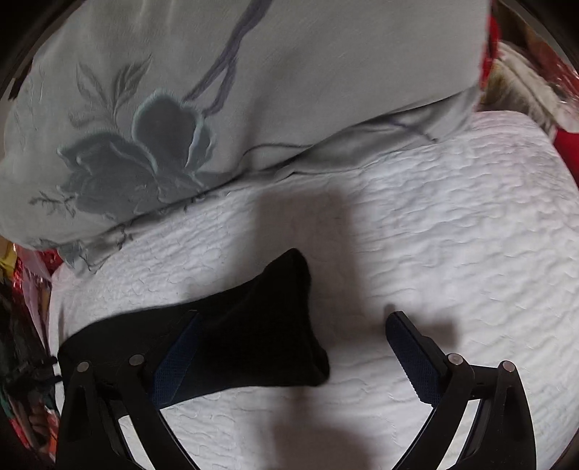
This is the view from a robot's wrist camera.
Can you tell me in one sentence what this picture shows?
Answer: A dark piece of cloth lies on a white quilted surface in front of a grey floral pillow, with the dark gripper's fingers reaching in from the bottom.
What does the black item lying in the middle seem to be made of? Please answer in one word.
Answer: Fabric
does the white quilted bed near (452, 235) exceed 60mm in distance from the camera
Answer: yes
